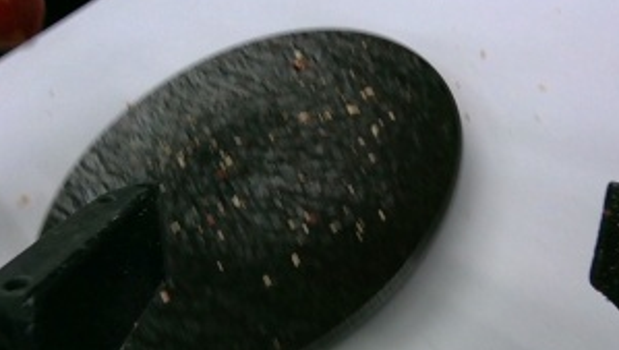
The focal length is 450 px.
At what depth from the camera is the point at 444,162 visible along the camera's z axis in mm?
173

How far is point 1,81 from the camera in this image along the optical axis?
450mm

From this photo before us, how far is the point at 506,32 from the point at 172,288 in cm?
21.7

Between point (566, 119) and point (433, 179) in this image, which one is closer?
point (433, 179)

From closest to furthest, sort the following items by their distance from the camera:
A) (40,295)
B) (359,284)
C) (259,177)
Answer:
(40,295)
(359,284)
(259,177)

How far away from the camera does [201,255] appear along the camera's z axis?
20.2cm

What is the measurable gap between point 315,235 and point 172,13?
1.058 ft

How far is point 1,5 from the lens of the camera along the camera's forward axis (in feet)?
0.542

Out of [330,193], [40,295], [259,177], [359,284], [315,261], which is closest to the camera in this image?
[40,295]

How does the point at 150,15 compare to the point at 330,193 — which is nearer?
the point at 330,193

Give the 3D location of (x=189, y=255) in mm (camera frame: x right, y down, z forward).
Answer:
(-53, 36, 205)

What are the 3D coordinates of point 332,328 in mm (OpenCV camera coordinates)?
(7, 49, 145)

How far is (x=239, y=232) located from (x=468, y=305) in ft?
0.334

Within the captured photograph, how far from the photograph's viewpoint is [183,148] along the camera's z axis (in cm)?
25.7

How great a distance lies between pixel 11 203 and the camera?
30.0cm

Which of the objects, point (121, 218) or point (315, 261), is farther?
point (315, 261)

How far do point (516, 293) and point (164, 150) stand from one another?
19.6 centimetres

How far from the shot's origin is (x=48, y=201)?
0.287 meters

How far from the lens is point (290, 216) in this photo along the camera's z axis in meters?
0.200

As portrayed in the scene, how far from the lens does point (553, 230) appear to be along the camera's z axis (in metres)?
0.163

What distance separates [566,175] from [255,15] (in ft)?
0.884

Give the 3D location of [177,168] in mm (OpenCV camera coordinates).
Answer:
(-72, -4, 248)

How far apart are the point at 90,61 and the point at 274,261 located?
1.062 feet
